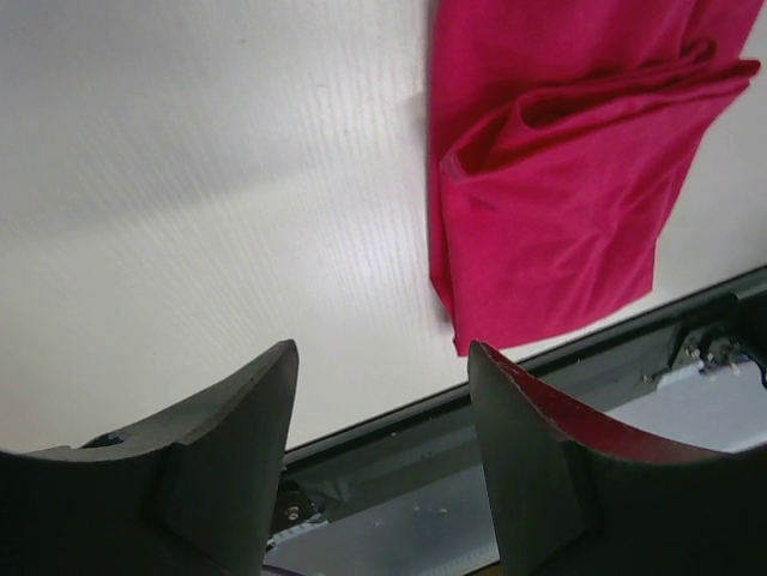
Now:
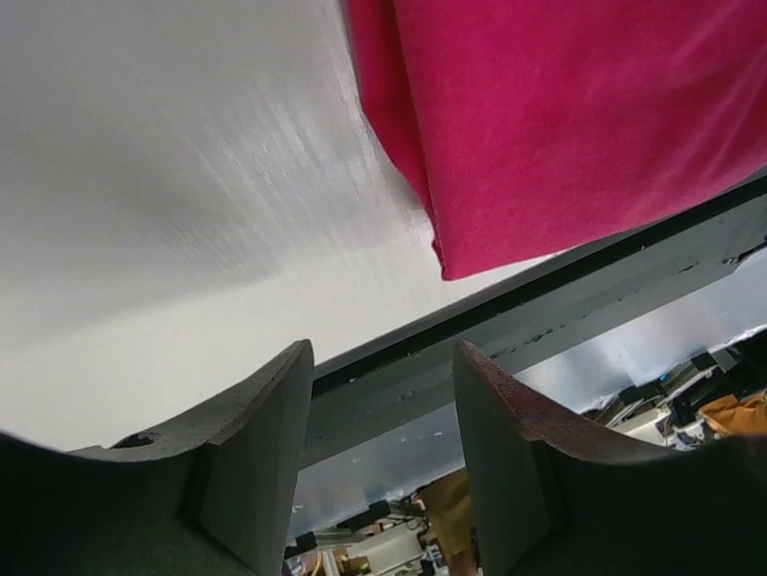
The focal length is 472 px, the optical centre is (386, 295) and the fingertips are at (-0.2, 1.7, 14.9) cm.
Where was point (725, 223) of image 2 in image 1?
[633, 350]
